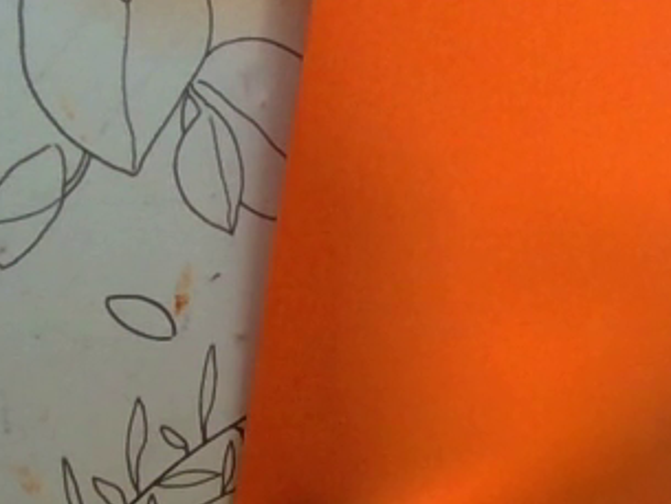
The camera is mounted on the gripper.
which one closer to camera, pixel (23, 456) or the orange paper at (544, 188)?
Pixel (23, 456), it seems.
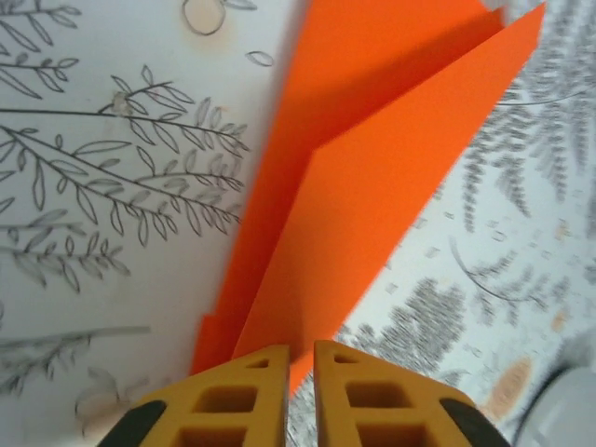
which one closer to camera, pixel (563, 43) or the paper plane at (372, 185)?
The paper plane at (372, 185), it seems.
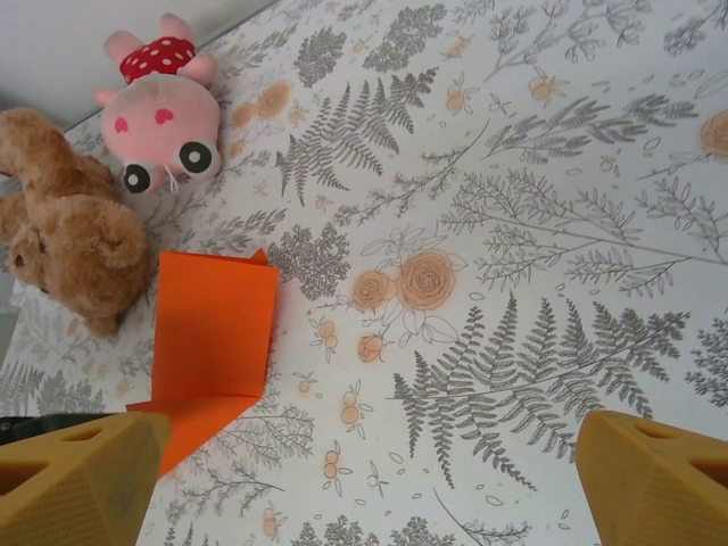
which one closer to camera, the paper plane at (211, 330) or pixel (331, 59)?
The paper plane at (211, 330), it seems.
